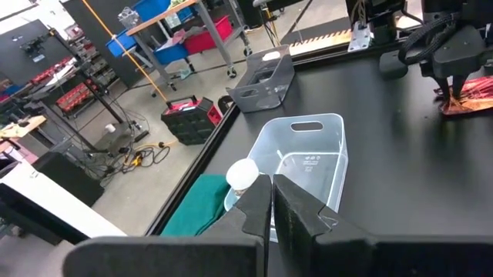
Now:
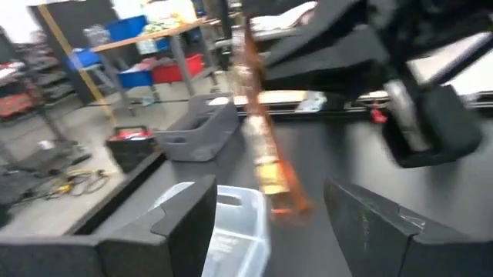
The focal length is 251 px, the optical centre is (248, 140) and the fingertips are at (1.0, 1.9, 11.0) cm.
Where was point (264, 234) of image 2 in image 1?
[345, 148]
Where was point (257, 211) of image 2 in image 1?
[338, 131]
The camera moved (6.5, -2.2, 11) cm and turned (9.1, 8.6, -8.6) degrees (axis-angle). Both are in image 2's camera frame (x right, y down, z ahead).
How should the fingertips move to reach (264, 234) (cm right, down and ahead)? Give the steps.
In image 1: (345, 148)
Lens distortion: small
Corrected for the turn = (345, 148) rotated by (-9.1, -8.6, 8.6) degrees = (300, 199)
Shift in x = 300 − 264 = 36 px
Pixels from centre = 300 − 248 = 52 px
Depth = (focal length × move right − pixels from centre × move ahead) ÷ shift = (251 × 6.5 − 52 × 11) ÷ 36 = (1631.5 − 572) ÷ 36 = 1059.5 ÷ 36 = 29.4 cm
Right of the camera = (x − centre x) × depth ÷ focal length = (264 − 248) × 29.4 ÷ 251 = 1.9 cm
Down from the camera = (y − centre y) × depth ÷ focal length = (234 − 140) × 29.4 ÷ 251 = 11.0 cm
Offset = (right, down, depth) − fingertips = (1.9, 11.0, 29.4) − (1.0, 1.9, 11.0) = (0.9, 9.1, 18.4) cm
Would closing now pinch that exact spot? no
